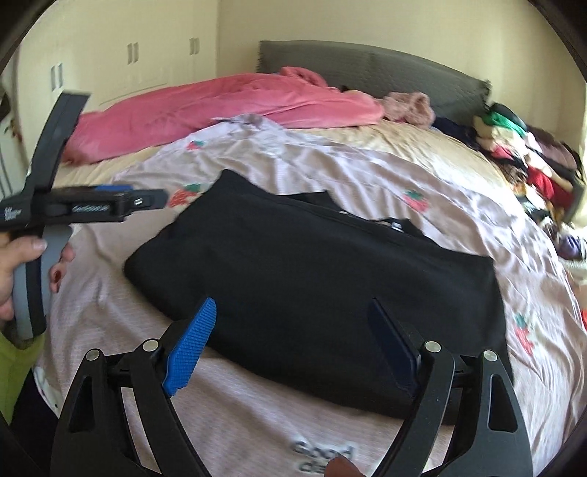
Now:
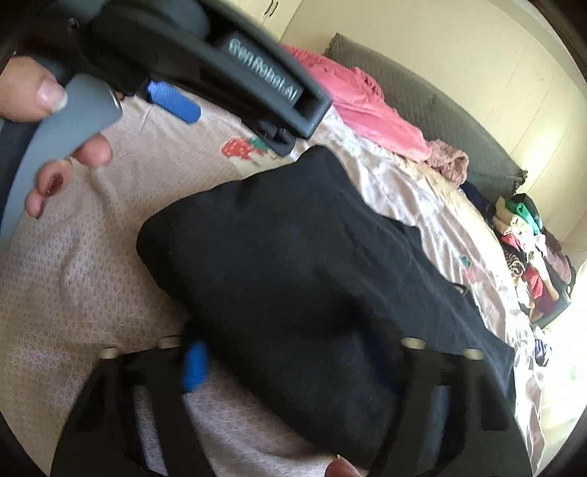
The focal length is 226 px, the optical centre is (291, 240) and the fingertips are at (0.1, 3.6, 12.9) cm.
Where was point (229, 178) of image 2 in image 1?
[173, 220]
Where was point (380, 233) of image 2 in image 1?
[276, 213]
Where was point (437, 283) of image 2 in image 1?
[351, 228]
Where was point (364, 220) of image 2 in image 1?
[261, 210]
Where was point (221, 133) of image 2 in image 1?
[167, 192]
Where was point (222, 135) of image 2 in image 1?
[168, 193]
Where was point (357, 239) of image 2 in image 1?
[255, 228]
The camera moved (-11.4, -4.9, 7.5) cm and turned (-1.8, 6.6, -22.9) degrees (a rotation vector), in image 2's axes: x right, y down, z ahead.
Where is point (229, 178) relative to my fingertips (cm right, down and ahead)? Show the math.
Same point in image 1: (173, 220)
Lens distortion: too large to triangulate
Estimated depth: about 18.3 cm
Right of the camera: about -5.4 cm
Down from the camera: about -5.3 cm
From the fingertips = (right, down, depth) - fingertips = (-5.4, -5.3, 18.3) - (0.1, 3.6, 12.9) = (-5.5, -8.9, 5.4) cm
If I closed now, would that point be between the fingertips? no
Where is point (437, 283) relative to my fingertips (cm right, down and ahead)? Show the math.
Same point in image 1: (351, 228)
Lens distortion: too large to triangulate
Estimated depth: about 19.1 cm
Right of the camera: about 14.7 cm
Down from the camera: about 4.3 cm
From the fingertips = (right, down, depth) - fingertips = (14.7, 4.3, 19.1) - (0.1, 3.6, 12.9) = (14.6, 0.7, 6.2) cm
If I closed now, would that point be between the fingertips? no
